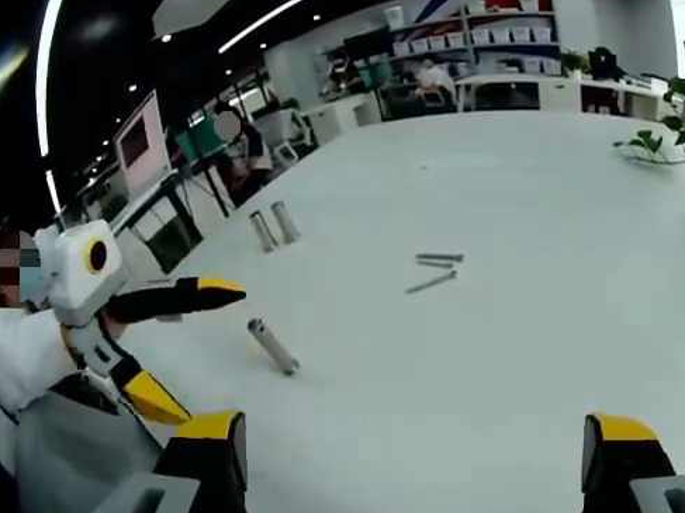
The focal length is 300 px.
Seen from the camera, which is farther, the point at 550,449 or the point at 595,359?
the point at 595,359

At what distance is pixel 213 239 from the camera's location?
25.16 inches

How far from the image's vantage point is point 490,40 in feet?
11.236

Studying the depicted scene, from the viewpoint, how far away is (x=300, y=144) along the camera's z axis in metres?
3.339

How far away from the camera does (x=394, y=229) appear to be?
0.387 metres

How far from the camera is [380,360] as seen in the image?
0.231 metres

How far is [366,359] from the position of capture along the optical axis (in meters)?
0.237

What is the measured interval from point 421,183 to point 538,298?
0.319m

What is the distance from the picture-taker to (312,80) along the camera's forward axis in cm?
510.3

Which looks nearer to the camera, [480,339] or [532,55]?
[480,339]

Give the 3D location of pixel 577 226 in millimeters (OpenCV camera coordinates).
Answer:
(267, -42, 267)

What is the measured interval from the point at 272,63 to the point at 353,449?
6.432 m

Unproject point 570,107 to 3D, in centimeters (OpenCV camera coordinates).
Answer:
(190.2, -141.7, 183.0)

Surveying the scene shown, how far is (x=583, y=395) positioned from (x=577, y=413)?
0.049 feet

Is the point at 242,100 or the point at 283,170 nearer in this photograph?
the point at 283,170

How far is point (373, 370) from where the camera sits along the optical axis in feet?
0.737

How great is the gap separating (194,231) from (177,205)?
0.353ft

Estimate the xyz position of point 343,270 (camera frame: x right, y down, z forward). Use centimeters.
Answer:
(0.2, 1.6, 35.3)

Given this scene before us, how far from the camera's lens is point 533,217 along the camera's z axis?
12.22 inches

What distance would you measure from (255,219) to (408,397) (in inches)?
13.55

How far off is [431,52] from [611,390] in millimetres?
5466

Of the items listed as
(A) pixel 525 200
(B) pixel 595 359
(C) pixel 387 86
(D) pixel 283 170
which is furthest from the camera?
(C) pixel 387 86

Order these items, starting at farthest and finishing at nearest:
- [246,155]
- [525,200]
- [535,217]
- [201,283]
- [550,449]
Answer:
[246,155] > [525,200] > [535,217] > [201,283] > [550,449]
